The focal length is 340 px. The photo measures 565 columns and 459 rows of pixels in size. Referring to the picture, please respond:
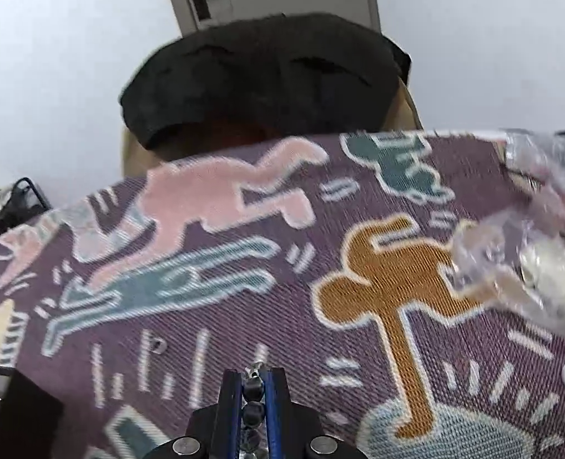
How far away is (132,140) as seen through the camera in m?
0.54

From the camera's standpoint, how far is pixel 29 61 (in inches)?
45.20

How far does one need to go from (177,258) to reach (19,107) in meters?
1.66

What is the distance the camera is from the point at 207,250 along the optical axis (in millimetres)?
310

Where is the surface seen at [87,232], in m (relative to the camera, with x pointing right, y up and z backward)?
(-0.237, 0.004, -0.374)

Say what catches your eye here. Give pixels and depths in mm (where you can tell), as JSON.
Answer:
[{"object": "dark beaded bracelet", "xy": [254, 410]}, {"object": "patterned tabletop", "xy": [189, 276], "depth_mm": 286}, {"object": "black jewelry box", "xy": [23, 420], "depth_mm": 152}]

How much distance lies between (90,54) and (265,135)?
126.0 centimetres

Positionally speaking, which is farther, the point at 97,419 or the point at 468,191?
the point at 468,191

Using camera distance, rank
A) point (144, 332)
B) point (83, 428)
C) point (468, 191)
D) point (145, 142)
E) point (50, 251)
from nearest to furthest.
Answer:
point (83, 428) < point (144, 332) < point (468, 191) < point (50, 251) < point (145, 142)

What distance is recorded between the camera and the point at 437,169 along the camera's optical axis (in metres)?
0.35

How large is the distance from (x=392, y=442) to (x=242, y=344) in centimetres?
12.0

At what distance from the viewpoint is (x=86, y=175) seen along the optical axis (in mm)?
1590

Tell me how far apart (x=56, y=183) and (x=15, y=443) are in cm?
180.7

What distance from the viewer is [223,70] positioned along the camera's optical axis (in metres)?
0.52

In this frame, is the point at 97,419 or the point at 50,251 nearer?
the point at 97,419

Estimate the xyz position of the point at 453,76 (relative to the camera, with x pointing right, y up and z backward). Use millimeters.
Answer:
(593, 554, -999)

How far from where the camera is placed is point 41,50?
1.14m

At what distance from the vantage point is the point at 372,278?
0.25m
